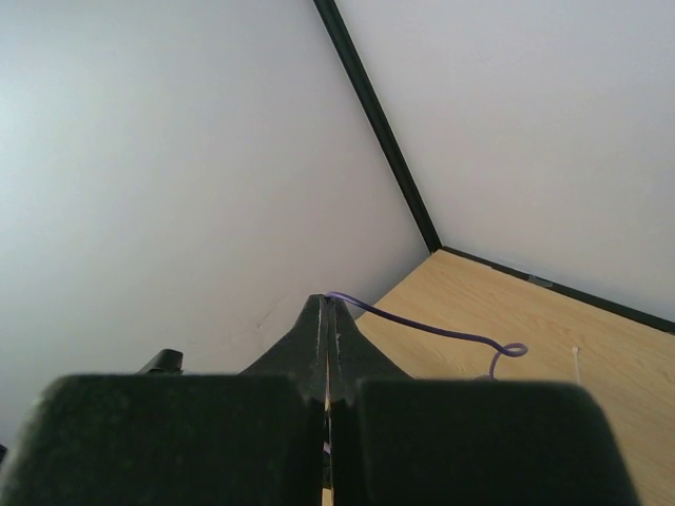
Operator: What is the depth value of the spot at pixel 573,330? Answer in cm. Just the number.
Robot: 72.7
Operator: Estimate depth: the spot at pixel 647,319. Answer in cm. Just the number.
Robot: 68.9
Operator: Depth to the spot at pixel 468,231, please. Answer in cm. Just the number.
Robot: 99.1
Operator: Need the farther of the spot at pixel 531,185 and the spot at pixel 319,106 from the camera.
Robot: spot at pixel 319,106
